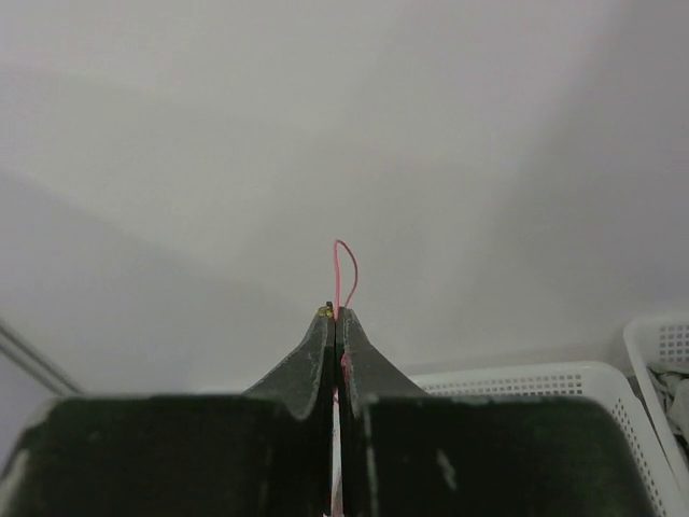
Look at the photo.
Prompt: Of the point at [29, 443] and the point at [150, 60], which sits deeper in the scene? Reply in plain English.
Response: Comparing the point at [150, 60] and the point at [29, 443], the more distant object is the point at [150, 60].

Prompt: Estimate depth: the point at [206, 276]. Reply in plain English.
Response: Judging by eye, the point at [206, 276] is 621mm from the camera.

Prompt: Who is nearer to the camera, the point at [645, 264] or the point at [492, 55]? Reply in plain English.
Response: The point at [645, 264] and the point at [492, 55] differ in depth, and the closer of them is the point at [492, 55].

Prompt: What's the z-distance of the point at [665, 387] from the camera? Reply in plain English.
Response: The camera depth at the point at [665, 387] is 570mm.

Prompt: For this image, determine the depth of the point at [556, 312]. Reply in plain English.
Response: The camera depth at the point at [556, 312] is 616mm.

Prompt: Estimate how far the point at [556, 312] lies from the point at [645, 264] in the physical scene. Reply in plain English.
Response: The real-world distance between the point at [645, 264] and the point at [556, 312] is approximately 130mm.

